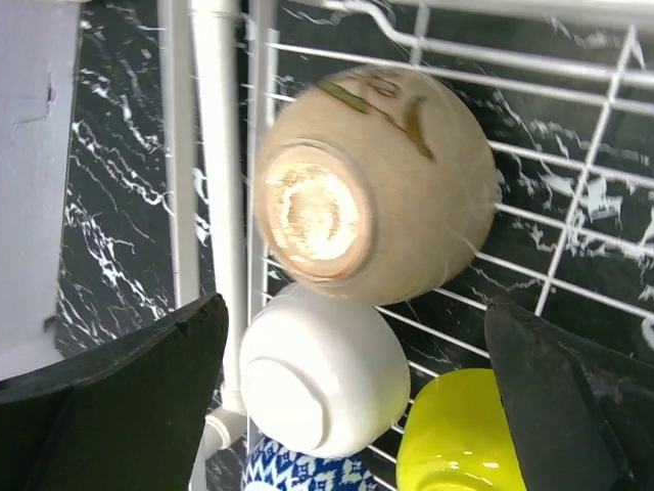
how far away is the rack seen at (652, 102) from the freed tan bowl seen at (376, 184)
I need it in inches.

~5.3 inches

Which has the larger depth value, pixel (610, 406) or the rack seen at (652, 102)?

the rack seen at (652, 102)

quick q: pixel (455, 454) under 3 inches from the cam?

no

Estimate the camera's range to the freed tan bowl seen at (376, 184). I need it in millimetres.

~166 millimetres

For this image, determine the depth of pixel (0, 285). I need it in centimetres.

~58.5 centimetres

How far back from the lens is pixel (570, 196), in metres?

~0.217 metres

